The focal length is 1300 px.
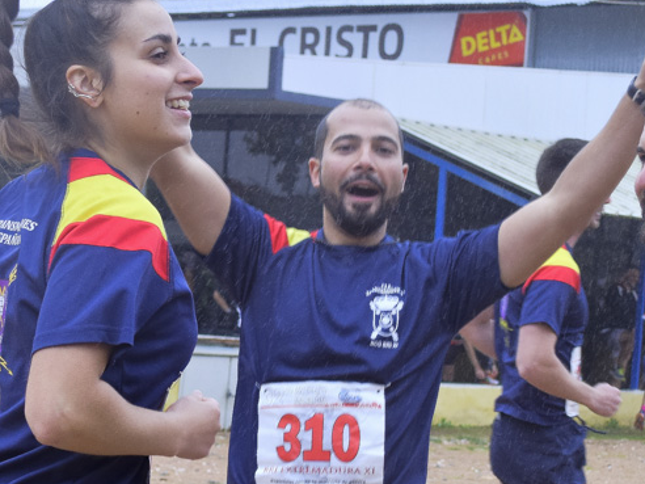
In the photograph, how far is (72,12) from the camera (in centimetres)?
275

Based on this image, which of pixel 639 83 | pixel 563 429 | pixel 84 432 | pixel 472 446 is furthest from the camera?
pixel 472 446

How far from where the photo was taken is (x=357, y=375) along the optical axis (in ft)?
12.0

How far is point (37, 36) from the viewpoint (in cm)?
278

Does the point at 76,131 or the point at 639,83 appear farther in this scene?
the point at 639,83

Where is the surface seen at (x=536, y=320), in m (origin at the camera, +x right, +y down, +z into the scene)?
(0.97, 0.36, 5.88)

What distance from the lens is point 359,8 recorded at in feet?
84.7

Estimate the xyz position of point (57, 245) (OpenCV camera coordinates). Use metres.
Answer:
(-0.50, 0.01, 2.44)

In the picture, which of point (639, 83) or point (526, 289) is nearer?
point (639, 83)

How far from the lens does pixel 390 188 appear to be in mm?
3954

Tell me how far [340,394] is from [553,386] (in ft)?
7.74

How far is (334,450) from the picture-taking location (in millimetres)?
3580

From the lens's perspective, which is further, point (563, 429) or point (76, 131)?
point (563, 429)

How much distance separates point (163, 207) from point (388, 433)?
61.9 feet

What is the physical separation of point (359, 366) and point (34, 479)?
137 centimetres

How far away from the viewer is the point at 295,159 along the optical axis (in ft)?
66.4

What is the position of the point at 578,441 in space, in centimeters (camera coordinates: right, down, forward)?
(118, 92, 600)

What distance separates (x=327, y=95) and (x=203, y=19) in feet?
34.9

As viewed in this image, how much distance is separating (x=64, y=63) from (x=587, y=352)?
60.7 ft

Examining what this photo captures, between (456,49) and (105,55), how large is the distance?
22.6 meters

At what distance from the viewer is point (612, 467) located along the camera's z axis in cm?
1361

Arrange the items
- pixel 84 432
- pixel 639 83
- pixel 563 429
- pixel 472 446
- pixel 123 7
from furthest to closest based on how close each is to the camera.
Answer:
1. pixel 472 446
2. pixel 563 429
3. pixel 639 83
4. pixel 123 7
5. pixel 84 432

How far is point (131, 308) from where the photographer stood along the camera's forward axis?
2.37 meters
